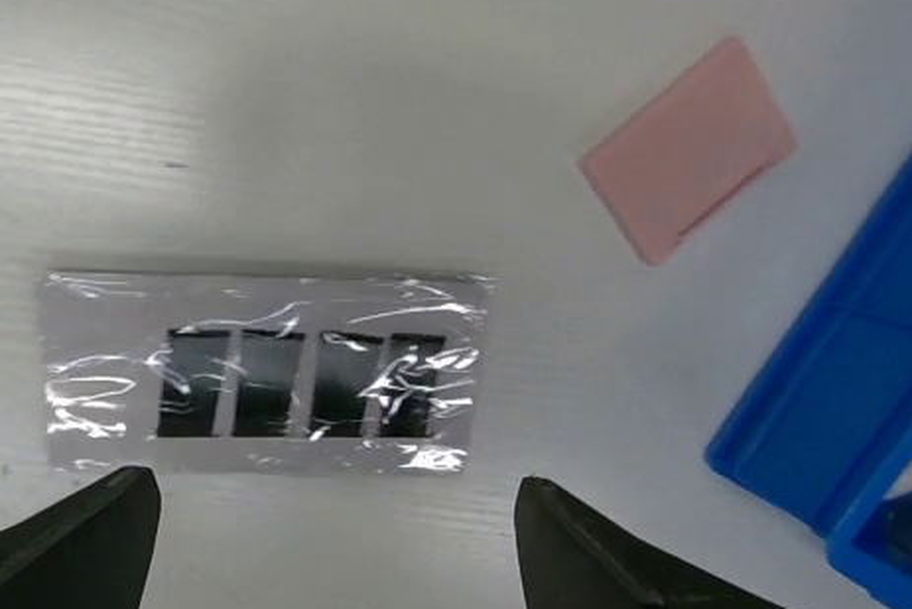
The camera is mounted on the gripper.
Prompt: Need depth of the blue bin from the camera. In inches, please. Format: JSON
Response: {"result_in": 11.4}

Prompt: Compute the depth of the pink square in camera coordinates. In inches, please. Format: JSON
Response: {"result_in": 12.0}

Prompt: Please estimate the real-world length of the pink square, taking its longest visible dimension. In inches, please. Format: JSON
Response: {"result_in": 3.0}

